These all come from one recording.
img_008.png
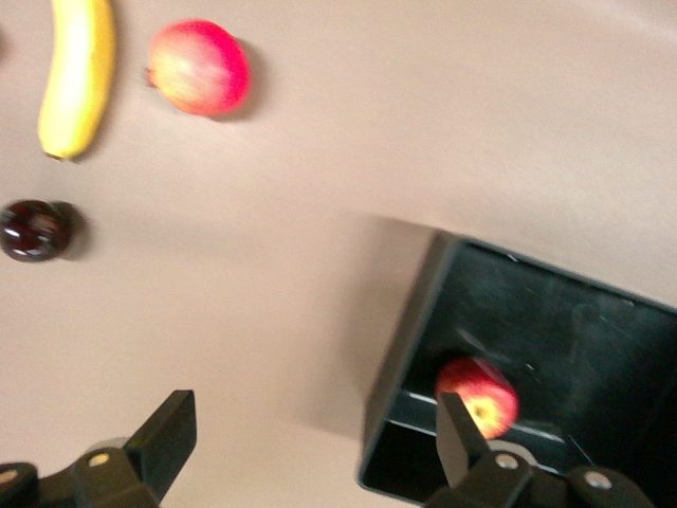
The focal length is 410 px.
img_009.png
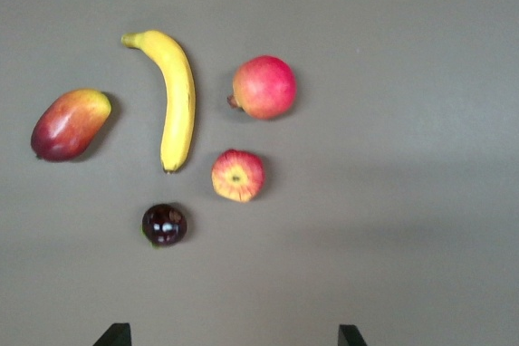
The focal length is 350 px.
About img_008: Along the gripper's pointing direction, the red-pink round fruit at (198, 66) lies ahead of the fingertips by 17.2 centimeters.
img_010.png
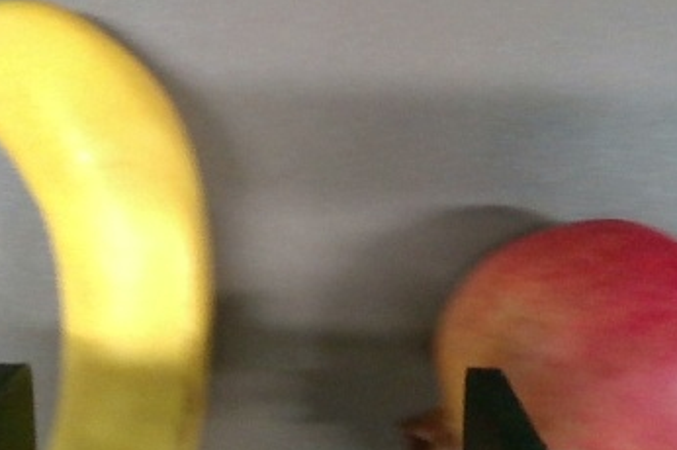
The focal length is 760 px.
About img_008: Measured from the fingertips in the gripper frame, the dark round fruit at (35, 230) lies 27.2 centimeters left, 7.0 centimeters up and 21.6 centimeters forward.
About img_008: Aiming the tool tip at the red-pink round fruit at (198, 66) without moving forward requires 10.2 centimeters left and 19.8 centimeters up.
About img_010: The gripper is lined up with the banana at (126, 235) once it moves 2.8 centimeters left and 3.7 centimeters up.
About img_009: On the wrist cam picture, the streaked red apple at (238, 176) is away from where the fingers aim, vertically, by 8.0 centimeters up.
